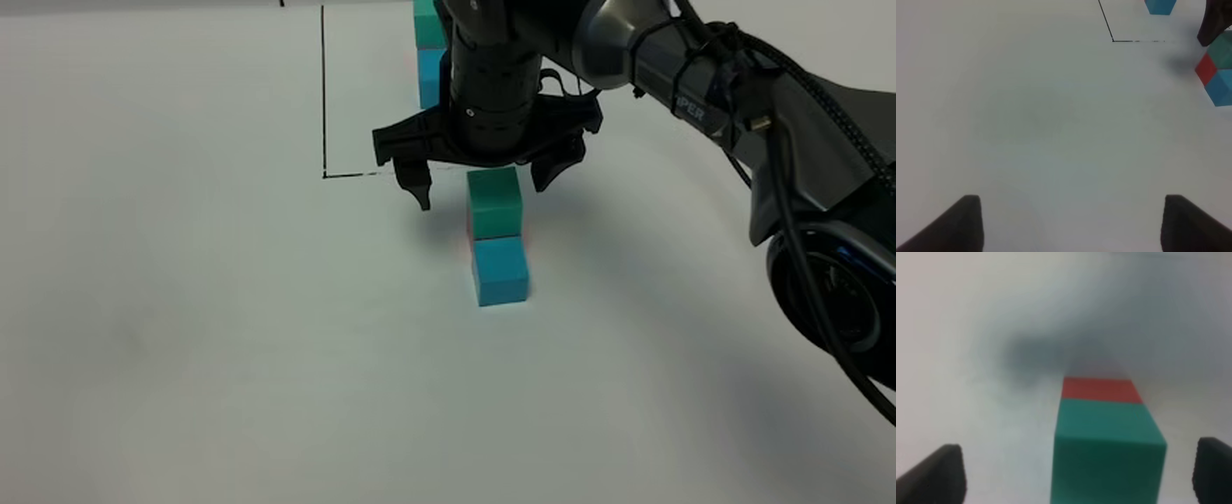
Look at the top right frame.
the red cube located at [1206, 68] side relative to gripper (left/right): right
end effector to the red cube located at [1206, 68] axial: 0.345m
